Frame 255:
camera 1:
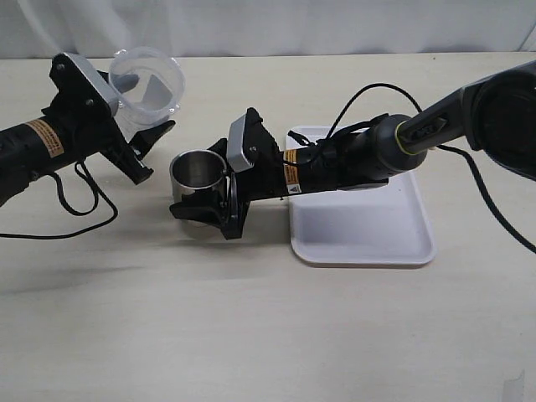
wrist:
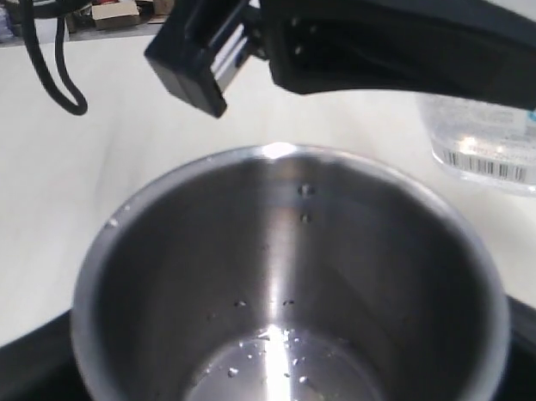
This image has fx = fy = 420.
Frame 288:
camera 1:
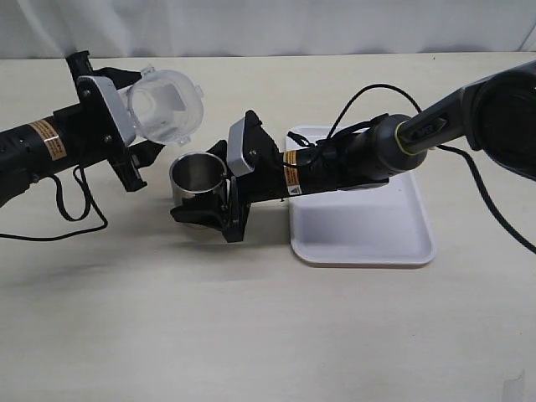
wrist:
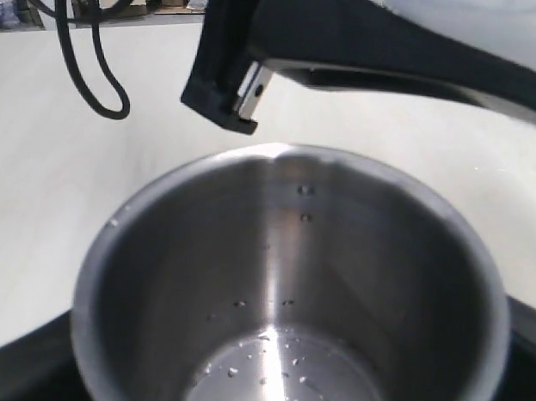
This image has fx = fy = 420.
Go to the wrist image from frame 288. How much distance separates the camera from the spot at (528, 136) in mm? about 307 millimetres
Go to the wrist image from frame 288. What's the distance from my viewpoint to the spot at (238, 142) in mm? about 307 millimetres
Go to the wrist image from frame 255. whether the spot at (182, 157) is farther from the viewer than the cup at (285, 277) yep
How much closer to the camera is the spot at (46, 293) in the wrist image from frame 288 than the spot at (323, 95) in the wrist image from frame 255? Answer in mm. 165 millimetres
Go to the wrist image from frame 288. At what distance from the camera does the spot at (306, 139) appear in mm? about 308 millimetres
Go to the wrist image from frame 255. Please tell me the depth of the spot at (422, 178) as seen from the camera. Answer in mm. about 272 millimetres
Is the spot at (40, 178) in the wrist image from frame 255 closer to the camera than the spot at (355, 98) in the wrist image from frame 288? yep
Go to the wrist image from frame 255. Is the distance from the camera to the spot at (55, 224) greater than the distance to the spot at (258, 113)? nope
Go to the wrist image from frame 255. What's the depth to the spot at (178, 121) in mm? about 344 millimetres
